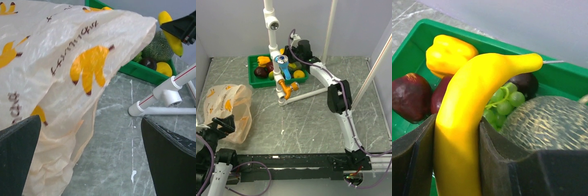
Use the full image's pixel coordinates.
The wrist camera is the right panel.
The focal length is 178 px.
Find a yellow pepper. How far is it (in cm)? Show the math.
Position in the image: (449, 53)
Edges: (428, 69), (462, 41)
Apparent size = √((462 - 428)² + (69 - 41)²) = 44 px
True size ≈ 7.1 cm
Depth = focal length · true size / apparent size = 178 · 7.1 / 44 = 28.7 cm
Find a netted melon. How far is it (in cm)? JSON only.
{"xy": [561, 122], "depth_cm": 14.8}
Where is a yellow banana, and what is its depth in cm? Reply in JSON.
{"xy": [467, 90], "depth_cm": 11.9}
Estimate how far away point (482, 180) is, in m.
0.102
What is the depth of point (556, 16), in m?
0.213
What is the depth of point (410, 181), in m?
0.071
